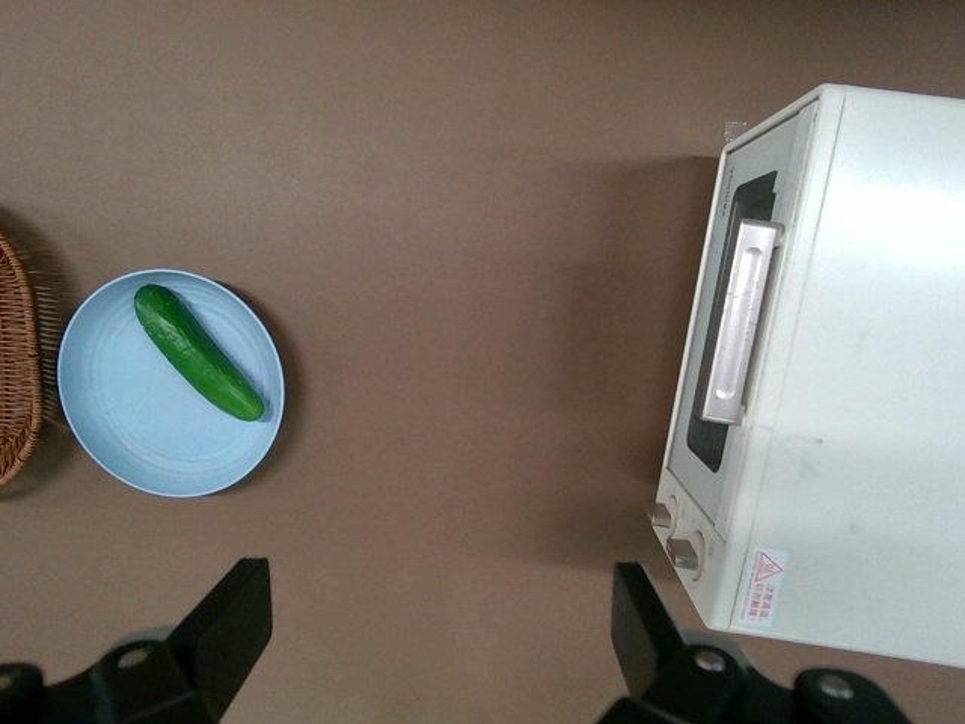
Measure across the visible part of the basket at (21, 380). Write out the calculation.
Real size ≈ 19.5 cm
Edge pixels: (21, 266), (21, 466)
Size in pixels = 466 − 266 = 200 px
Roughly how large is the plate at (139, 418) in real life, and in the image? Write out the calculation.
Real size ≈ 22.8 cm
Edge pixels: (160, 270), (181, 497)
Size in pixels = √((181 − 160)² + (497 − 270)²) = 228 px
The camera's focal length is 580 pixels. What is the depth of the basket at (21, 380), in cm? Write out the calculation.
Distance = focal length × real size / size in pixels = 580 × 19.5 / 200 = 56.5 cm
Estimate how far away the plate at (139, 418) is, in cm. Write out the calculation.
Distance = focal length × real size / size in pixels = 580 × 22.8 / 228 = 58.0 cm
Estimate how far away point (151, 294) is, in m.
0.55
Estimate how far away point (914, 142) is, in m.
0.34
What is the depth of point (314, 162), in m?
0.55
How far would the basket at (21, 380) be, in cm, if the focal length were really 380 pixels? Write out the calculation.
Distance = focal length × real size / size in pixels = 380 × 19.5 / 200 = 37.0 cm
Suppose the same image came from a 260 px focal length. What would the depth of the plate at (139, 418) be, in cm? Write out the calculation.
Distance = focal length × real size / size in pixels = 260 × 22.8 / 228 = 26.0 cm
